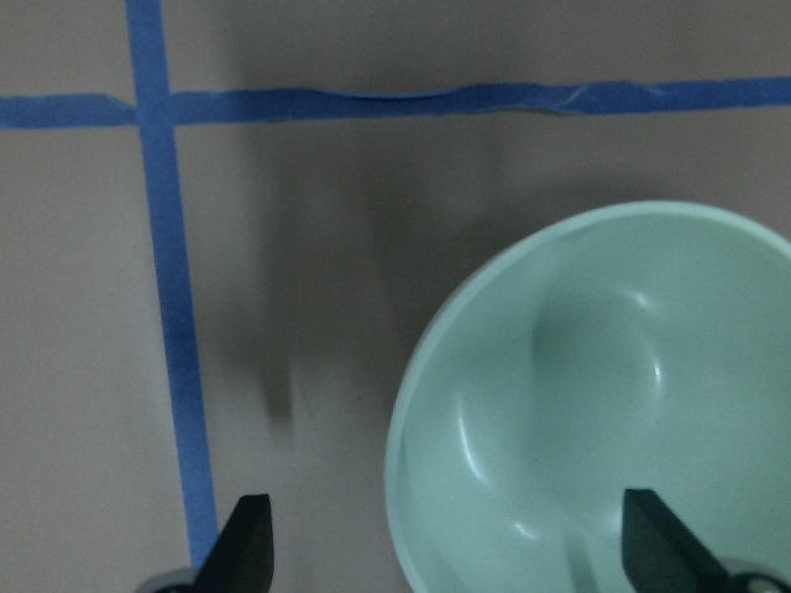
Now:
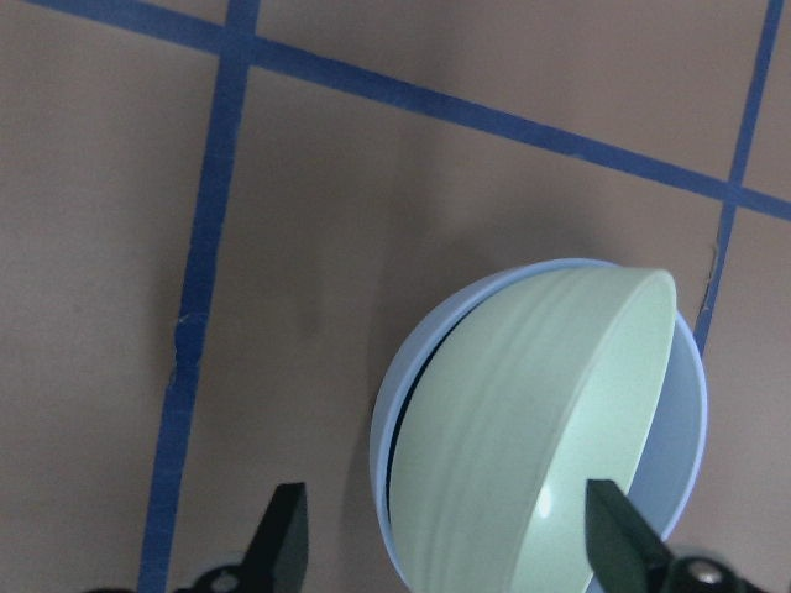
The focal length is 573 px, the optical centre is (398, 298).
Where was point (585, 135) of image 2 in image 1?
out of view
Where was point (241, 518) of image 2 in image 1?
out of view
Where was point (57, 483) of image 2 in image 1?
out of view
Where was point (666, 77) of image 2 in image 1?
out of view
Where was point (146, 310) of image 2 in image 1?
out of view
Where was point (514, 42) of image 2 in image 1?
out of view
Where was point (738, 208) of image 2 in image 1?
out of view
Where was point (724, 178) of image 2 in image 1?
out of view
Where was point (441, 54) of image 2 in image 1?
out of view
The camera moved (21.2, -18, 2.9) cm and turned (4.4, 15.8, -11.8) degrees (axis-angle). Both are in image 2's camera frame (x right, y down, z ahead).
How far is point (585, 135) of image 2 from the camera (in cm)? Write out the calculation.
In image 1: out of view, so can't triangulate
Depth by eye ≈ 24.9 cm
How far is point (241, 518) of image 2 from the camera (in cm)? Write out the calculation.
In image 1: out of view, so can't triangulate
Depth by eye ≈ 21.9 cm
